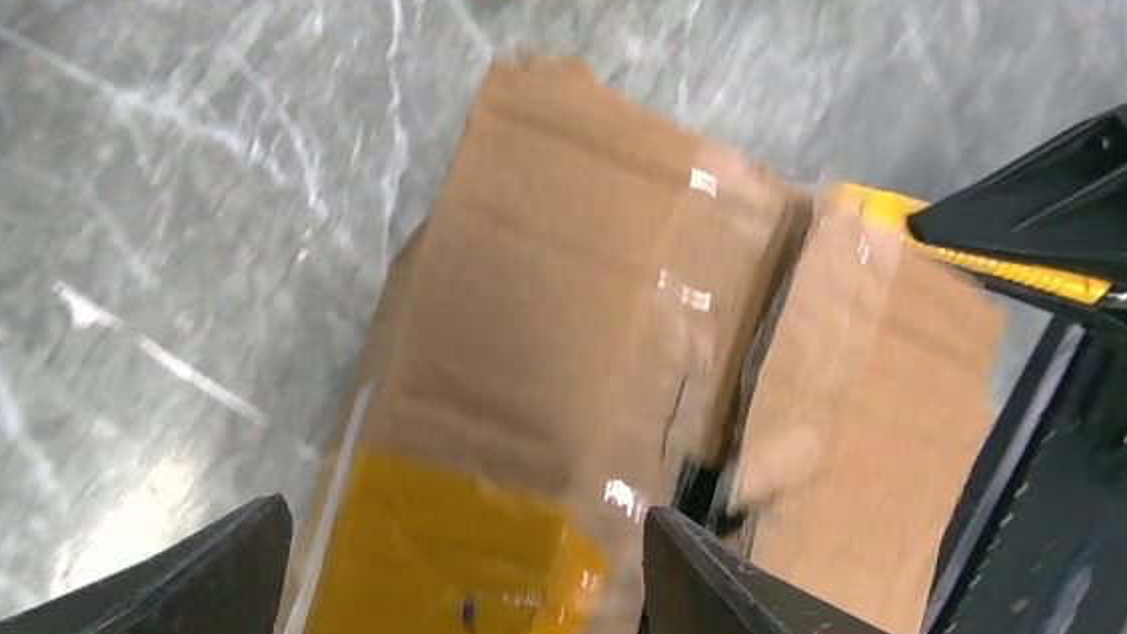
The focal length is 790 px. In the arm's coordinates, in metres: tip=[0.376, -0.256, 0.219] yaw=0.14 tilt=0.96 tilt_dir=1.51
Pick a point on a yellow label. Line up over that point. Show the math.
Yellow label: at (460, 583)
Going straight down, the gripper lands at: (438, 514)
Error right in the picture ≈ 0.005 m
Error up in the picture ≈ -0.016 m
Picture right, in the arm's axes = (cos(yaw), sin(yaw)) = (cos(0.14), sin(0.14)) = (0.990, 0.140)
Picture up, in the arm's axes = (-sin(yaw), cos(yaw)) = (-0.140, 0.990)
Move = error right × picture right + error up × picture up = 0.005 × (0.990, 0.140) + (-0.016) × (-0.140, 0.990) = (0.007, -0.015) m
Goal = tip + move = (0.376, -0.256) + (0.007, -0.015) = (0.383, -0.271) m
Length of the move = √(0.007² + (-0.015)²) = 0.017 m
Already lined up (within 0.02 m)? 0.017 < 0.02, so yes
